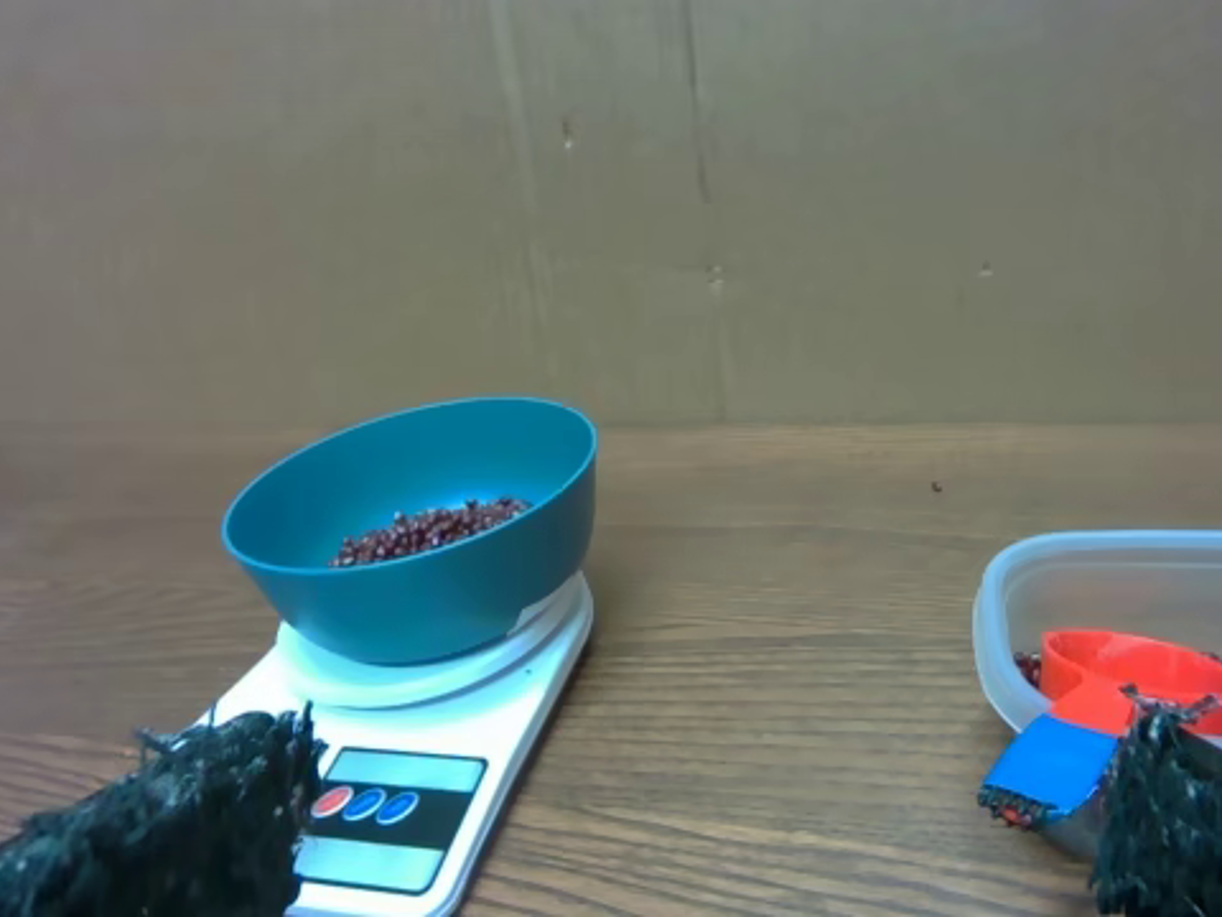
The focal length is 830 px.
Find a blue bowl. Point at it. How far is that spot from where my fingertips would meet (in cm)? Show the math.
Where the fingertips would meet: at (716, 757), depth ≈ 9.5 cm
Blue bowl: at (411, 610), depth ≈ 32.3 cm
Ahead = object depth - fingertip depth = 32.3 - 9.5 = 22.8 cm
Right of the fingertips ≈ -12.0 cm
Down from the fingertips ≈ 2.6 cm
Total distance = √(ahead² + right² + down²) = √(22.8² + (-12.0)² + 2.6²) = 25.9 cm
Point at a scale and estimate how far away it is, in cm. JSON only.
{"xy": [428, 727], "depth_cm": 34.0}
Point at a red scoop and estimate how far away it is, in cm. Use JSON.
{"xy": [1129, 653], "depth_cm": 29.5}
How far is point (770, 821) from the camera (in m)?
0.31
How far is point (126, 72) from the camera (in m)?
0.65
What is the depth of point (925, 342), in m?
0.59
